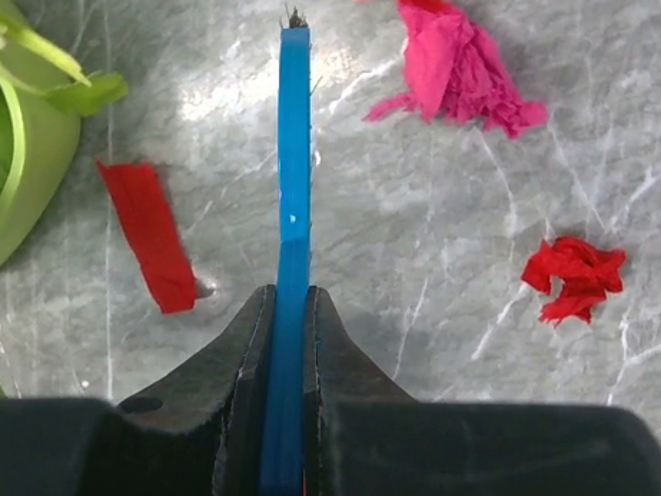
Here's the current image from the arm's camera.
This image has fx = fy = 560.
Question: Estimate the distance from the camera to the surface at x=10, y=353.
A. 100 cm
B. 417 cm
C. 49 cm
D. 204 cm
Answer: C. 49 cm

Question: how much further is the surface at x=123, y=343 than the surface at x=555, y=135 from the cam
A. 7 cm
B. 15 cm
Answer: B. 15 cm

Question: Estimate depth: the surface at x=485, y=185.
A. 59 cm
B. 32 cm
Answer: B. 32 cm

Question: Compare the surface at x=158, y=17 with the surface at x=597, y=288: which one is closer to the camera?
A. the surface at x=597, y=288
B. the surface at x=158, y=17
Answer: A. the surface at x=597, y=288

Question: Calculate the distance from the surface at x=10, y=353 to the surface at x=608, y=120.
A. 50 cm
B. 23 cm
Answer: A. 50 cm

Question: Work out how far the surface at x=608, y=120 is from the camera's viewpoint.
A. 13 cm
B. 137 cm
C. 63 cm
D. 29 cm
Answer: D. 29 cm

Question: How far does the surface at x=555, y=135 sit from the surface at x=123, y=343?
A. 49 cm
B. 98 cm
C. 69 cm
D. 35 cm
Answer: D. 35 cm

